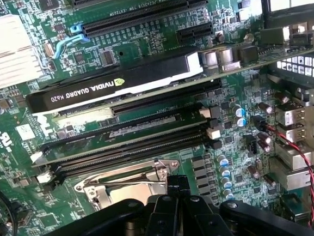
Query: Work out which of the black graphics card at 103,89 and point 132,17 is closer to the camera. Answer in JSON.
Result: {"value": "black graphics card at 103,89"}
Query: I'm trying to figure out if point 172,114 or point 103,178 is closer to the camera. Which? Answer in JSON.
Result: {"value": "point 172,114"}
Query: Give an estimate of the distance between the black graphics card at 103,89 and point 172,114. Measure in millimetres. Answer in JSON.
Result: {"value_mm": 84}
Query: What's the depth to point 41,167? Measure in millimetres. Answer in JSON.
Result: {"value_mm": 175}
Query: Report the point-to-point distance between point 132,17 and point 45,177. Measure in millimetres. Answer in JSON.
Result: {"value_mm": 146}
Query: Please tell me the depth of point 45,177 as seen from the camera. Measure in millimetres. Answer in JSON.
Result: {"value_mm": 180}
Query: Find the distance between point 103,178 and point 69,152. Measure in millimetres. Answer in JSON.
Result: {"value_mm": 53}
Query: Point 41,167 from point 246,156, distance? Measure in millimetres. Answer in JSON.
Result: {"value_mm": 184}
